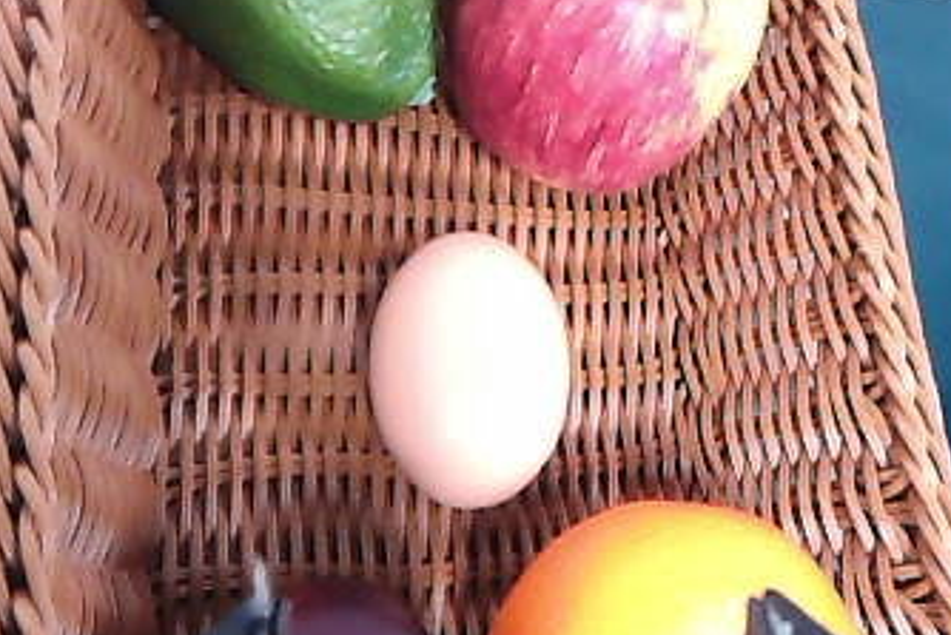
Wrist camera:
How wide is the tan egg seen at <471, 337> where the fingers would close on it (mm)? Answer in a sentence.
The breadth of the tan egg seen at <471, 337> is about 43 mm.
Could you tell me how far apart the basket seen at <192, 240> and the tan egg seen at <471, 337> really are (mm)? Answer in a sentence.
The direct distance between the basket seen at <192, 240> and the tan egg seen at <471, 337> works out to 74 mm.
